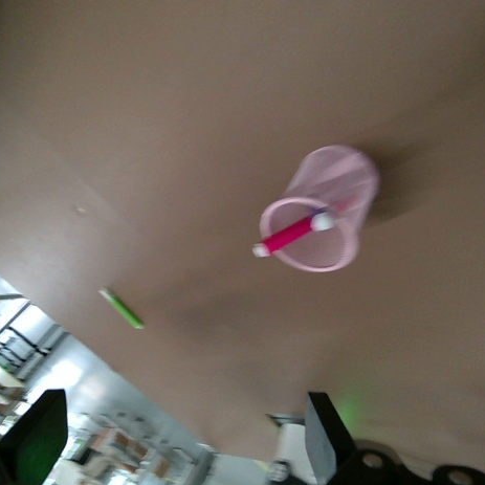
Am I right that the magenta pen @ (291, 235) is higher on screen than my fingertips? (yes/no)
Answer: Yes.
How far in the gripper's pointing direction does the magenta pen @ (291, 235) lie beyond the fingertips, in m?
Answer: The magenta pen @ (291, 235): 0.234 metres.
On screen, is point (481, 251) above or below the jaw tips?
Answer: In the photo, point (481, 251) is above the jaw tips.
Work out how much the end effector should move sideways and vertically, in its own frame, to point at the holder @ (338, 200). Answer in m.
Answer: To line the gripper up with the holder @ (338, 200) in its own frame, it should move 0.119 metres to the right and 0.083 metres up.
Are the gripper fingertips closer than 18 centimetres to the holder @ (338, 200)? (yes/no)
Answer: No.
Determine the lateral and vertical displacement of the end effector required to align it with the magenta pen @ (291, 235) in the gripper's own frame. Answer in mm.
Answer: The sideways and vertical offset from the gripper's axis to the magenta pen @ (291, 235) is 85 millimetres to the right and 50 millimetres up.
